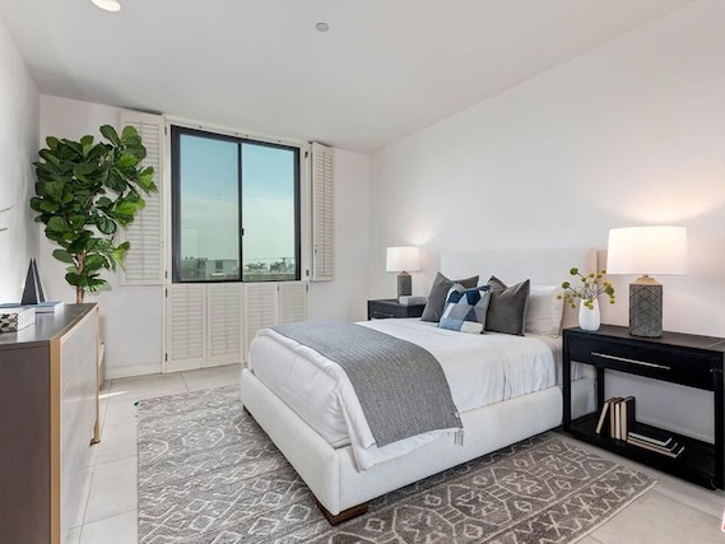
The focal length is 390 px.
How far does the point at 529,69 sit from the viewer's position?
3127 mm

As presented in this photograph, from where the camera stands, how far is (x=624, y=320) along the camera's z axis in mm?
2662

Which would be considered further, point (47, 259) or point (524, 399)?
point (47, 259)

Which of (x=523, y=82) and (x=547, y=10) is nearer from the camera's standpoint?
(x=547, y=10)

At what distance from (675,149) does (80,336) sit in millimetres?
3552

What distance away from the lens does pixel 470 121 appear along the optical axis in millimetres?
3887

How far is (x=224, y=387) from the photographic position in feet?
12.0

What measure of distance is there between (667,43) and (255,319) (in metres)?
4.42

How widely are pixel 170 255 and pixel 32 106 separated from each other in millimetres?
1670

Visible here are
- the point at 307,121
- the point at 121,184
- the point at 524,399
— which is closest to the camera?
the point at 524,399

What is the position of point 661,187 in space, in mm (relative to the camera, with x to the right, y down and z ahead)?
(1958, -549, 2470)

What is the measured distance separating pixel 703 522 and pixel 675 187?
6.14ft

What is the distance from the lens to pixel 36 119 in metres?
3.56

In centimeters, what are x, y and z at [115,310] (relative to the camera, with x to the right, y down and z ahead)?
(-250, 39, 404)

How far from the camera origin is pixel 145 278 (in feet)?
13.5

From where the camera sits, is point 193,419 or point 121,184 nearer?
point 193,419

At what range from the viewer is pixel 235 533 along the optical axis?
1.67 metres

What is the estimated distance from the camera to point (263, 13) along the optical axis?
2480 mm

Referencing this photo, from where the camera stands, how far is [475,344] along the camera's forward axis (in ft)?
7.73

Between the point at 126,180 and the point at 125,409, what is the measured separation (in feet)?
6.49

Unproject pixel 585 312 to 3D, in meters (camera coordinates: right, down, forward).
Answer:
(1.44, 0.26, 2.45)

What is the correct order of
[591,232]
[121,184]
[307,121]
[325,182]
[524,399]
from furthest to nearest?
[325,182] → [307,121] → [121,184] → [591,232] → [524,399]

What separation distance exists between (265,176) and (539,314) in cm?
362
